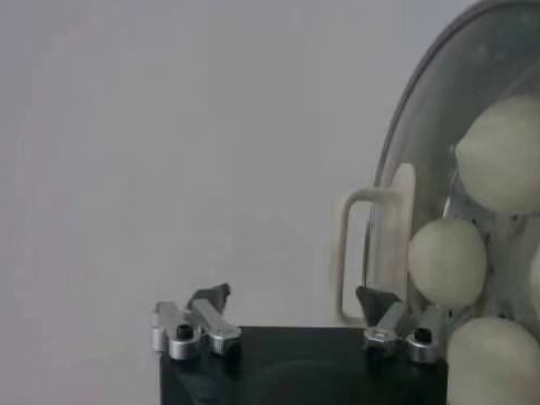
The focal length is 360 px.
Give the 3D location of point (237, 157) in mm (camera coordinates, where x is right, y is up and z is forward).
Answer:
(-48, 66, 542)

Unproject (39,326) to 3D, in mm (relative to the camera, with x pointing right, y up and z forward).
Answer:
(-344, -184, 542)

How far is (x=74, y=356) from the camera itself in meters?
0.540

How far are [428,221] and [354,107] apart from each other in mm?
256

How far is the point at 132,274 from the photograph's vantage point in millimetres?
541

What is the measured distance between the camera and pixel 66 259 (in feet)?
1.781

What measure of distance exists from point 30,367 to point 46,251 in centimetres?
17.4

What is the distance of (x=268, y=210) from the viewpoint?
0.539 meters

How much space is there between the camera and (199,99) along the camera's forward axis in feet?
1.789

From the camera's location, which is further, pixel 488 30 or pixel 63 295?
pixel 63 295

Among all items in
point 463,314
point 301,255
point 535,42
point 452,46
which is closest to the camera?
point 535,42

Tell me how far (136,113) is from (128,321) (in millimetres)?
309

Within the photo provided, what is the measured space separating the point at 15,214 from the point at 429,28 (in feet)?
2.227

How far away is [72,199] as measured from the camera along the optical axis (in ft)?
1.786

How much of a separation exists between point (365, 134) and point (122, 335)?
46.9 cm

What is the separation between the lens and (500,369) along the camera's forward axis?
0.668ft

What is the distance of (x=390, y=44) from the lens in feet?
1.778

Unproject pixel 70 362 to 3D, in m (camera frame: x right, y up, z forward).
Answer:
(-0.296, -0.238, 0.540)

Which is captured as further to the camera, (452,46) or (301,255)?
(301,255)

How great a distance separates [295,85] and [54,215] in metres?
0.407

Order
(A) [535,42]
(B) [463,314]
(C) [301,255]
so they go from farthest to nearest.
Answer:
(C) [301,255]
(B) [463,314]
(A) [535,42]

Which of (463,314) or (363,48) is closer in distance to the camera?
(463,314)

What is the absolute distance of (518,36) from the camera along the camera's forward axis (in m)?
0.217
